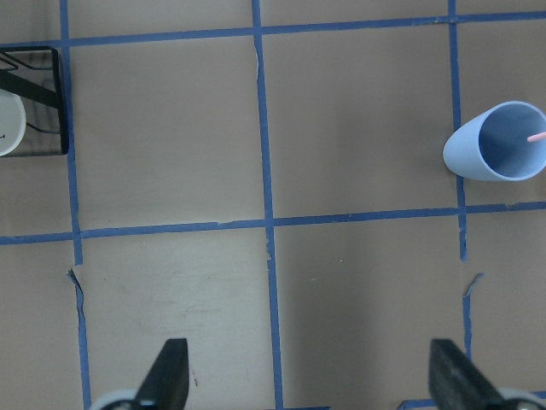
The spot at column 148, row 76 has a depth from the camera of forty-nine centimetres.
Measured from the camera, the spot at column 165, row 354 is thirteen centimetres away.
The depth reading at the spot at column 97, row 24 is forty-nine centimetres.
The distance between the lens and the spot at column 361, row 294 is forty-nine centimetres.
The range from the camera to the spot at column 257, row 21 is forty-nine centimetres.
